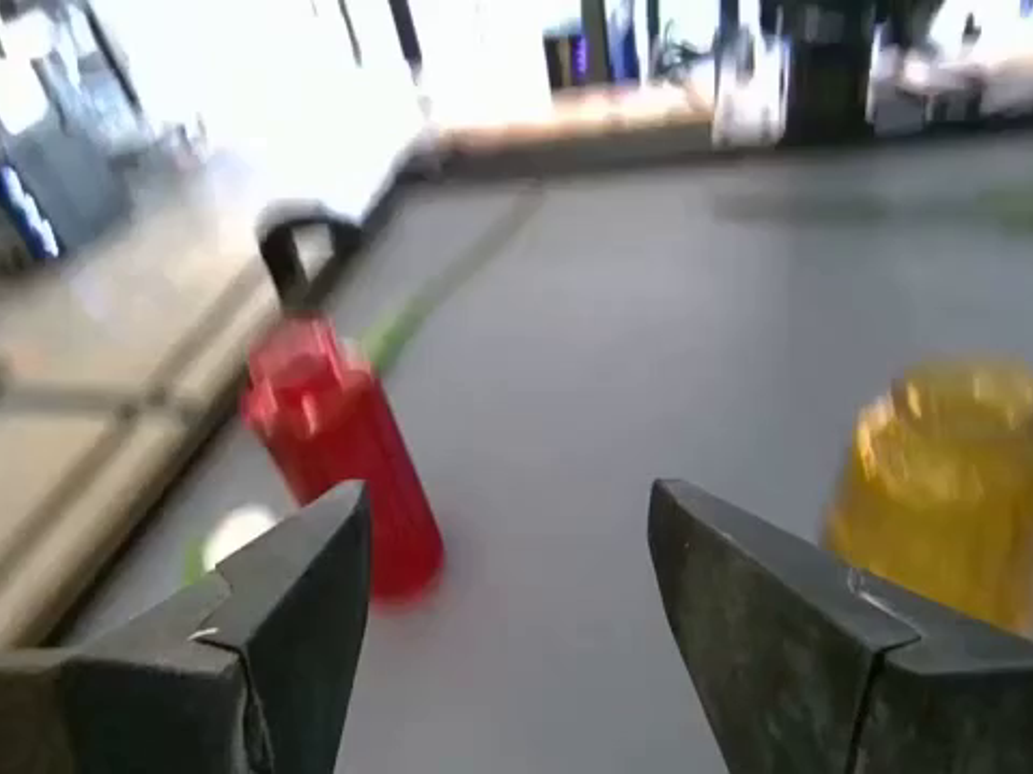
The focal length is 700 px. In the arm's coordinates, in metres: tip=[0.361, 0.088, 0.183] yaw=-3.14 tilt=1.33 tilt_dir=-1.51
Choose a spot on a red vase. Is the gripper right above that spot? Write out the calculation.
Red vase: pixel (343, 456)
Going straight down, the gripper lands: below the image
Gap right in the image ≈ -0.071 m
Gap up in the image ≈ 0.127 m
Image right, in the arm's axes = (cos(yaw), sin(yaw)) = (cos(-3.14), sin(-3.14)) = (-1.000, -0.002)
Image up, in the arm's axes = (-sin(yaw), cos(yaw)) = (0.002, -1.000)
Move = gap right · image right + gap up · image up = -0.071 · (-1.000, -0.002) + 0.127 · (0.002, -1.000) = (0.071, -0.127) m
Goal = tip + move = (0.361, 0.088) + (0.071, -0.127) = (0.432, -0.039) m
Length of the move = √(0.071² + (-0.127)²) = 0.145 m
Lined up (within 0.02 m)? 0.145 ≥ 0.02, so no
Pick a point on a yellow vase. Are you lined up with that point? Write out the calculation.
Yellow vase: pixel (945, 493)
Going straight down, the gripper lands: below the image
Gap right in the image ≈ 0.113 m
Gap up in the image ≈ 0.067 m
Image right, in the arm's axes = (cos(yaw), sin(yaw)) = (cos(-3.14), sin(-3.14)) = (-1.000, -0.002)
Image up, in the arm's axes = (-sin(yaw), cos(yaw)) = (0.002, -1.000)
Move = gap right · image right + gap up · image up = 0.113 · (-1.000, -0.002) + 0.067 · (0.002, -1.000) = (-0.113, -0.067) m
Goal = tip + move = (0.361, 0.088) + (-0.113, -0.067) = (0.248, 0.021) m
Length of the move = √((-0.113)² + (-0.067)²) = 0.131 m
Lined up (within 0.02 m)? 0.131 ≥ 0.02, so no
